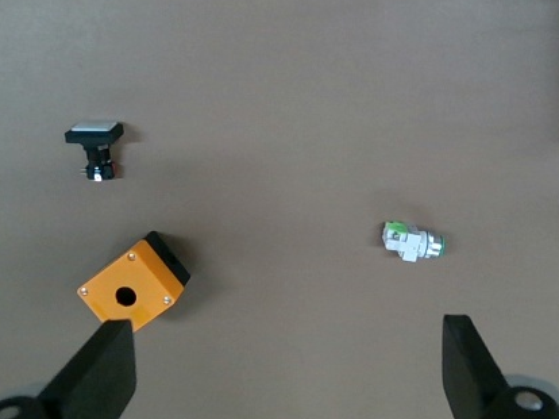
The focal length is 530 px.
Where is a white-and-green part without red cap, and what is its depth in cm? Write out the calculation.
Position in the image: (415, 243)
Opposite edges: (382, 231), (440, 255)
Apparent size = √((440 - 382)² + (255 - 231)²) = 63 px
True size ≈ 6.9 cm
Depth = focal length × true size / apparent size = 530 × 6.9 / 63 = 58.0 cm
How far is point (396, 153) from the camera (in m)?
0.578
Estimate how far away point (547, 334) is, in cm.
61.2
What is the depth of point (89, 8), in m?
0.556
